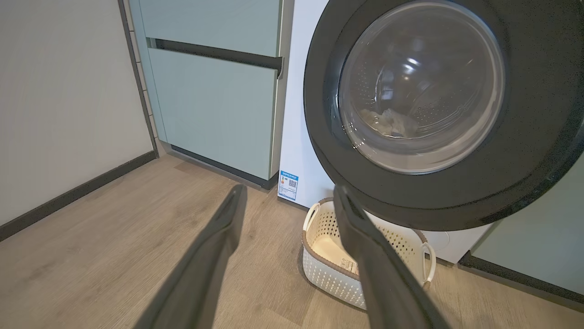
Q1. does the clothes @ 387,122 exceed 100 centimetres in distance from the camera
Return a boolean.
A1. false

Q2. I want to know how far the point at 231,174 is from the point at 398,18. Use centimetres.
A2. 81.4 centimetres

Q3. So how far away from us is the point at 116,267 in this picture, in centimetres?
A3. 61.8 centimetres

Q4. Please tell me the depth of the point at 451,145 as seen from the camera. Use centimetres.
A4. 46.8 centimetres

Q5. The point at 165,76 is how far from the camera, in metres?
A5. 0.799 metres

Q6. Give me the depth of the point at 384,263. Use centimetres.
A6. 6.3 centimetres

